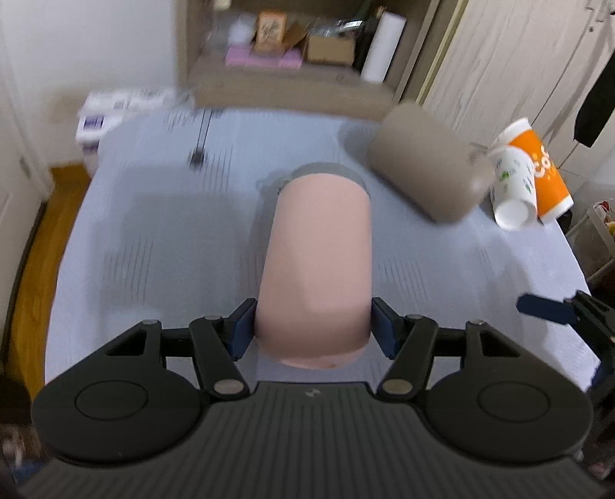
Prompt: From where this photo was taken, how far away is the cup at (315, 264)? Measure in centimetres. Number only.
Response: 13

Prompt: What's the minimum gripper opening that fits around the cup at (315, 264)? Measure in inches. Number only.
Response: 2

